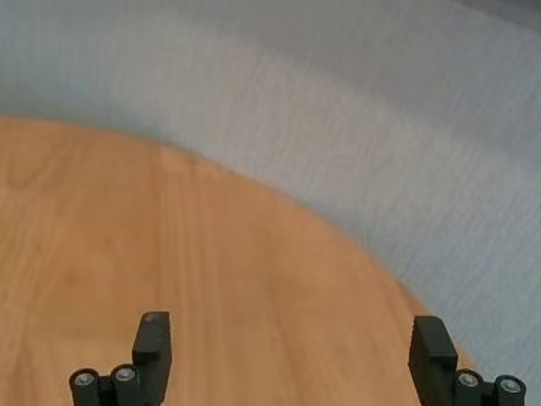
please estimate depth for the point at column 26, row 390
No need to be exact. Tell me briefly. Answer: The point at column 26, row 390 sits about 307 millimetres away.
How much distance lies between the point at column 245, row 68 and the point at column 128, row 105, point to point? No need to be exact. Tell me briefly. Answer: Roughly 130 millimetres.
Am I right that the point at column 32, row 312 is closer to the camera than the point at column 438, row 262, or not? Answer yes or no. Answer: Yes
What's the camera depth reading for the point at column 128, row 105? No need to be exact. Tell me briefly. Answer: About 558 millimetres.
